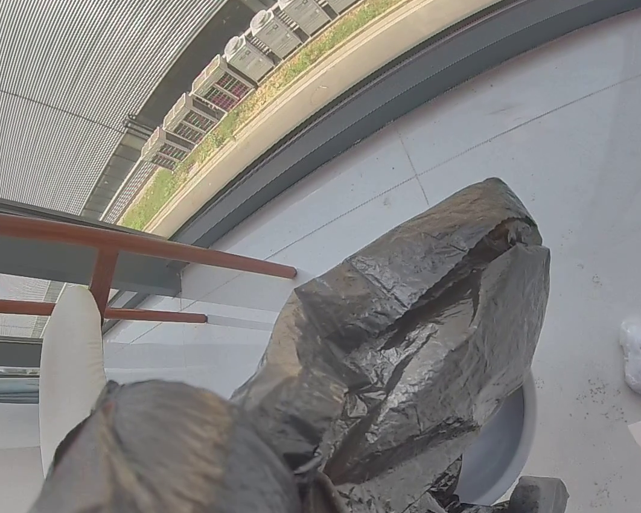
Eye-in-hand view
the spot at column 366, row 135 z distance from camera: 64.1 centimetres
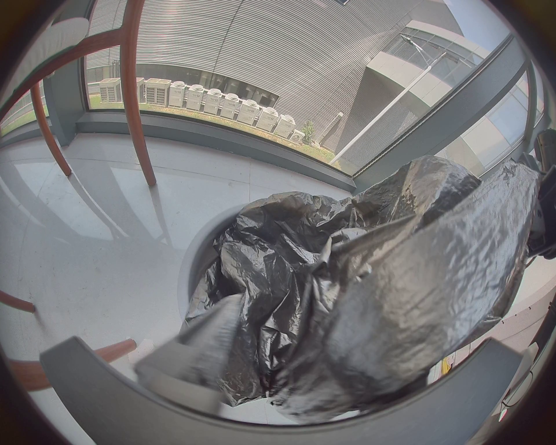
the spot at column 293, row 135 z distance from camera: 60.2 centimetres
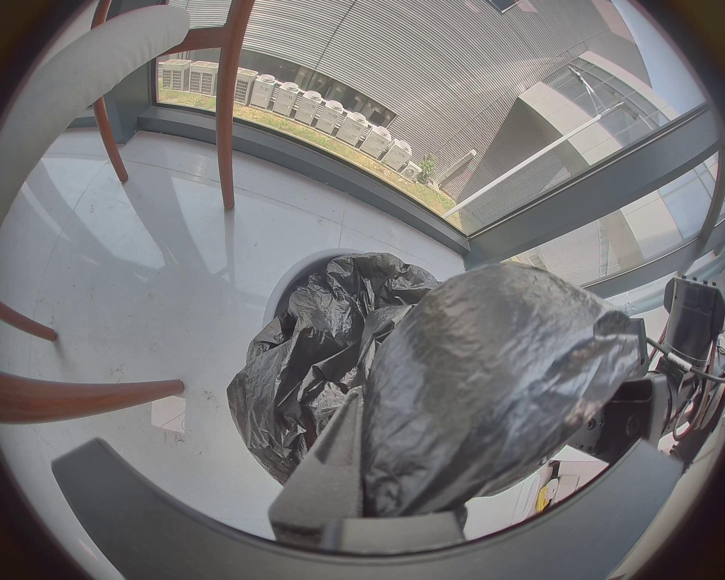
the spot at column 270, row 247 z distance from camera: 44.7 centimetres
